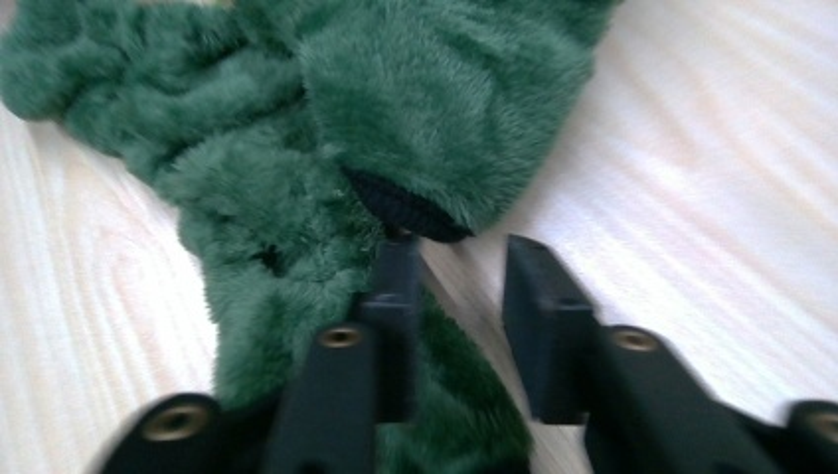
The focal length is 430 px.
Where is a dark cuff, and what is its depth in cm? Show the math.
Location: (406, 212)
Endpoints: (350, 184), (460, 239)
Size in pixels = √((460 - 350)² + (239 - 184)²) = 123 px
Physical size ≈ 2.8 cm
Distance = focal length × physical size / size in pixels = 430 × 2.8 / 123 = 9.8 cm
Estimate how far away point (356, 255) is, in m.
0.101
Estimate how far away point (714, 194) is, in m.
0.124
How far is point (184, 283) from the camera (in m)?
0.137
